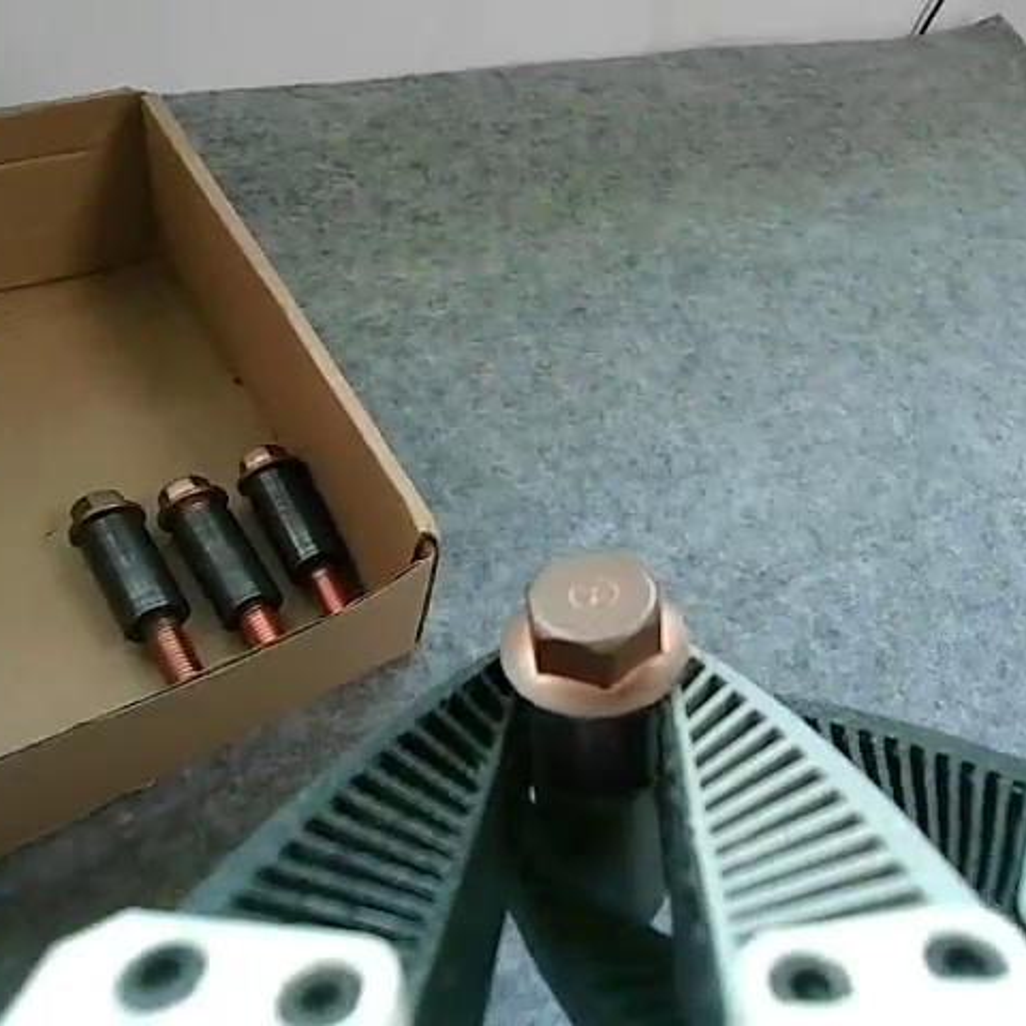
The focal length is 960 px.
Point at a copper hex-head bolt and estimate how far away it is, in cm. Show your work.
Location: (593, 650)
Endpoints: (521, 692), (660, 591)
Size in the image = √((660 − 521)² + (692 − 591)²) = 172 px
Physical size ≈ 2.0 cm
Distance from the camera = focal length × physical size / size in the image = 960 × 2.0 / 172 = 11.2 cm
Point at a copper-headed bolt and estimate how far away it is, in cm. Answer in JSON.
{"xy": [110, 533], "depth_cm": 26.5}
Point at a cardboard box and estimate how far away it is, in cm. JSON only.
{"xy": [122, 343], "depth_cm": 31.7}
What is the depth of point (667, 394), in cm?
36.2
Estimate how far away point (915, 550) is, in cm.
35.2
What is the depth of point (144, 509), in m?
0.287
